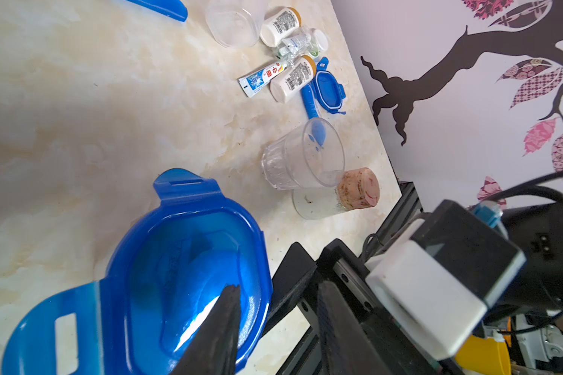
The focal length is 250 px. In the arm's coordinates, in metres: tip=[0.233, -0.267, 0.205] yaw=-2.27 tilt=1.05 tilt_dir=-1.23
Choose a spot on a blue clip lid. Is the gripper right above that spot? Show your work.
Blue clip lid: at (186, 272)
Spot straight below the gripper: (138, 278)
Offset right in the picture ≈ -0.019 m, ignoring height (the point only appears right of the landing spot because of the viewpoint)
Offset up in the picture ≈ 0.007 m
Picture right, in the arm's axes = (cos(yaw), sin(yaw)) = (cos(-2.27), sin(-2.27)) = (-0.644, -0.765)
Picture up, in the arm's axes = (-sin(yaw), cos(yaw)) = (0.765, -0.644)
Move = offset right * picture right + offset up * picture up = -0.019 * (-0.644, -0.765) + 0.007 * (0.765, -0.644) = (0.018, 0.010) m
New position = tip + move = (0.233, -0.267) + (0.018, 0.010) = (0.251, -0.257) m
Distance to move = sqrt(0.018^2 + 0.010^2) = 0.021 m
Lined up (within 0.02 m)? 0.021 >= 0.02, so no
